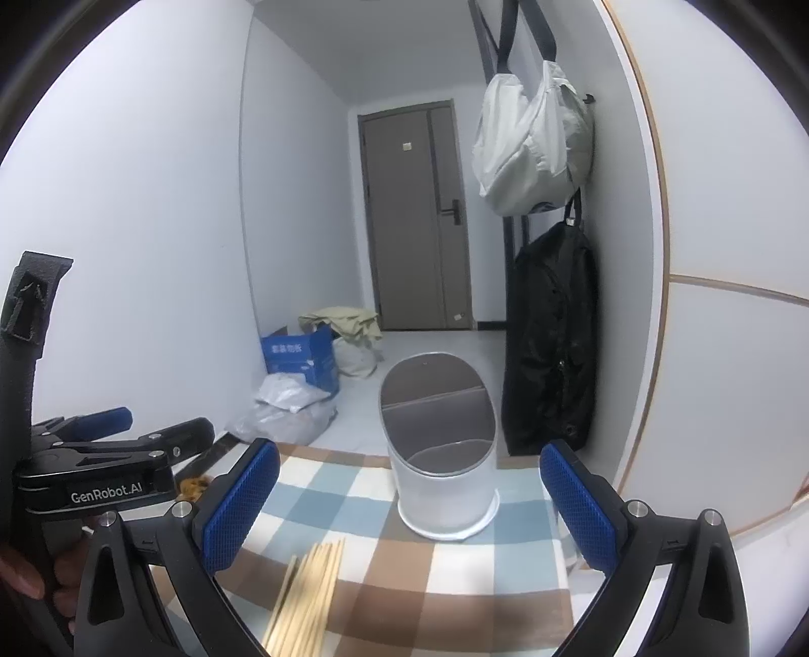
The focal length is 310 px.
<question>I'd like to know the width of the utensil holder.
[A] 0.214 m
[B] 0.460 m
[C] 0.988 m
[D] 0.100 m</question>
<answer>[D]</answer>
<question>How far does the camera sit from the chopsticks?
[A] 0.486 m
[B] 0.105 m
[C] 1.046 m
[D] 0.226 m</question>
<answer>[D]</answer>
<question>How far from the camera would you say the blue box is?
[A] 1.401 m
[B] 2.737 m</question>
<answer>[A]</answer>
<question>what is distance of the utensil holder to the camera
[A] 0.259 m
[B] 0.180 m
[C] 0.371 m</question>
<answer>[A]</answer>
